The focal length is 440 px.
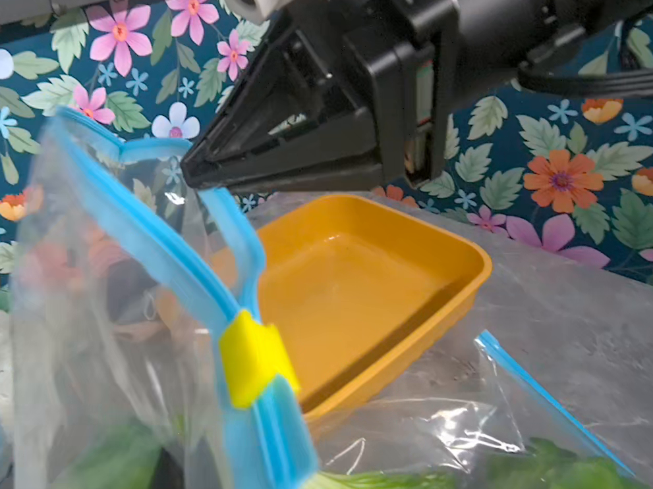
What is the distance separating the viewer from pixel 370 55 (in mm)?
153

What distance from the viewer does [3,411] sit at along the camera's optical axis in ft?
1.144

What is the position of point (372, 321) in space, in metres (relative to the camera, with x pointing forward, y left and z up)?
(0.588, -0.047, -0.087)

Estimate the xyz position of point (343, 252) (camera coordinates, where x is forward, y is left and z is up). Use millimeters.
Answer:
(687, -16, -10)

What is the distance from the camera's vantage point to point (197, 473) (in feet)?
0.261

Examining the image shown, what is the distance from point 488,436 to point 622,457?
0.101 m

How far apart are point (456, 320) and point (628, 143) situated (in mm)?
320

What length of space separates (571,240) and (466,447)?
410 millimetres

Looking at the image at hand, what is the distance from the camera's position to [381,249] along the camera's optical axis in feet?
2.211

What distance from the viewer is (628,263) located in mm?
742

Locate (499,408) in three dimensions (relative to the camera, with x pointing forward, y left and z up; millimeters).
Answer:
(515, -157, -149)

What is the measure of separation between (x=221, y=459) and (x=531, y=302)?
61.6 cm

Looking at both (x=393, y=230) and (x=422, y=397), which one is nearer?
(x=422, y=397)

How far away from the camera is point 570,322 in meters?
0.618

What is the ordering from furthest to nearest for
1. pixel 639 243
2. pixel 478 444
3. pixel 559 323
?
pixel 639 243 > pixel 559 323 > pixel 478 444

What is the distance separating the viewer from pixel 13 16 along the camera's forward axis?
0.383 metres

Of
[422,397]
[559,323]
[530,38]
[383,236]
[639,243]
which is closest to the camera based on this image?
[530,38]

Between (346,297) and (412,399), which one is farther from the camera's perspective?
(346,297)

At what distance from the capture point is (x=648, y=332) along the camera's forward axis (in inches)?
24.07

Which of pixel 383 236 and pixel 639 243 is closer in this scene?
pixel 383 236

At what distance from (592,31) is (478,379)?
0.408 meters

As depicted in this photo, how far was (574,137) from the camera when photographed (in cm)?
70.8

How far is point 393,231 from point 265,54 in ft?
1.578
